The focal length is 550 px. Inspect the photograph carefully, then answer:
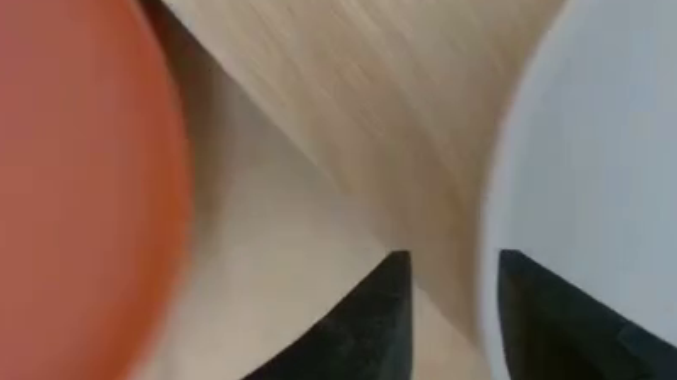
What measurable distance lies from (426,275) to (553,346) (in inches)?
2.78

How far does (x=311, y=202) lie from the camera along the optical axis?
0.182 meters

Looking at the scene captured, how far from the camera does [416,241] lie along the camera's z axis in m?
0.141

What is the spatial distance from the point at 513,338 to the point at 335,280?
0.102 metres

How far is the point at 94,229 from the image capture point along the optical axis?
17.0cm

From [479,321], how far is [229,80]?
0.335ft

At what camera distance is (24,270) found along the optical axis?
173 millimetres

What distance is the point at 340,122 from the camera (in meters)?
0.133

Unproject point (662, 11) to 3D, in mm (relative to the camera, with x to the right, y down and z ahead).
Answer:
(83, -46, 131)

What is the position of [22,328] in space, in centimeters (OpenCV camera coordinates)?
(-9.1, 4.0, 17.4)

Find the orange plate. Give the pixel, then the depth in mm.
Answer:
(7, 122), 167 mm

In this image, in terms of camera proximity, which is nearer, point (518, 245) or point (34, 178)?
point (518, 245)

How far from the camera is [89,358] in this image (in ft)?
0.559

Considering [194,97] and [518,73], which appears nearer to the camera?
[518,73]

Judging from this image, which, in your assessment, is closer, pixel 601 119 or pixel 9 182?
pixel 601 119

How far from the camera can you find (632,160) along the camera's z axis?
13.9 cm

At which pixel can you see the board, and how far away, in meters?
(328, 21), 0.127 meters

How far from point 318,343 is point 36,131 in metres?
0.133

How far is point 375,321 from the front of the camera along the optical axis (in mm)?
75
